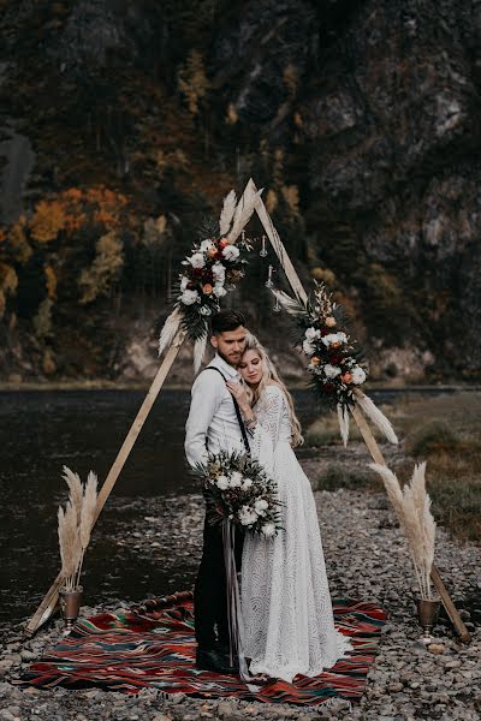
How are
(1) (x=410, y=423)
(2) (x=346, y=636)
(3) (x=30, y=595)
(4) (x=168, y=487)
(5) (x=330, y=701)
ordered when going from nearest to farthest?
(5) (x=330, y=701) < (2) (x=346, y=636) < (3) (x=30, y=595) < (4) (x=168, y=487) < (1) (x=410, y=423)

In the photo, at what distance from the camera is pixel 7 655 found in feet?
24.8

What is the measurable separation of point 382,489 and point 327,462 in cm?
636

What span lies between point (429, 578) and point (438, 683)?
189cm

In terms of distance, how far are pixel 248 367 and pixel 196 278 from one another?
1.57 metres

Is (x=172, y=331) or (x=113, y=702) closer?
(x=113, y=702)

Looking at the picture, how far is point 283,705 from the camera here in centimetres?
620

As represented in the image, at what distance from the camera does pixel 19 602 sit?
385 inches

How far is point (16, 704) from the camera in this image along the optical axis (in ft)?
20.5

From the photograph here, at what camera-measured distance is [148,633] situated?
8102 mm

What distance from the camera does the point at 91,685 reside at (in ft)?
21.5

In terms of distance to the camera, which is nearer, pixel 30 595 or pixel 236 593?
pixel 236 593

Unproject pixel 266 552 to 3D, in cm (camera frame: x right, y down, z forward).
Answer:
(23, 169, 698)

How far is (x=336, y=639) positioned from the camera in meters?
7.20

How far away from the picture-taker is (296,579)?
6.86m

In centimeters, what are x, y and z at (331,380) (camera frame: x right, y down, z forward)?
(97, 21, 849)

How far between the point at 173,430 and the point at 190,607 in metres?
27.0

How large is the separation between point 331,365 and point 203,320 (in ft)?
4.72

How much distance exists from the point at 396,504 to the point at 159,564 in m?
4.63

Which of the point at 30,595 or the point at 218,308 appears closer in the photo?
the point at 218,308

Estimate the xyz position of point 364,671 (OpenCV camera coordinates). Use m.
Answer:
(1.07, 2.67, 6.81)

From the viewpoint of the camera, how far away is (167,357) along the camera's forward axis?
8.54 metres

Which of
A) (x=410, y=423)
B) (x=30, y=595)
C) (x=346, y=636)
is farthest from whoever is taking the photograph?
(x=410, y=423)
